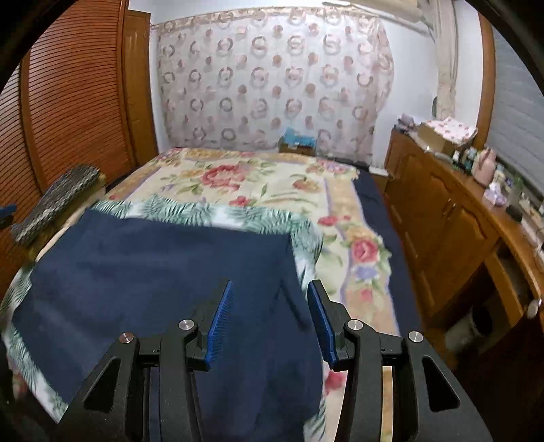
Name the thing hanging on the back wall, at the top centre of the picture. It is a pale curtain with a repeating pattern of ring-like shapes.
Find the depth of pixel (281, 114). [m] Approximately 1.752 metres.
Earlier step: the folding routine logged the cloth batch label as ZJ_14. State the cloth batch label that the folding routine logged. The logged cloth batch label was ZJ_14.
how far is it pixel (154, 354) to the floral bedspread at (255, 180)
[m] Best guess: 1.011 metres.
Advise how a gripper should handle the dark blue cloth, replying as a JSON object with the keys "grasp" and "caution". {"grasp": "Pinch a free edge or corner of the cloth between the fingertips and lift slowly", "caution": "Avoid catching the fabric layers underneath"}
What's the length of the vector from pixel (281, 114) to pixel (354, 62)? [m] Approximately 0.852 metres.
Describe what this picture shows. A bedroom seen from above a black gripper, with a dark blue cloth spread over a floral-covered bed, a patterned curtain on the back wall and a cluttered wooden counter on the right.
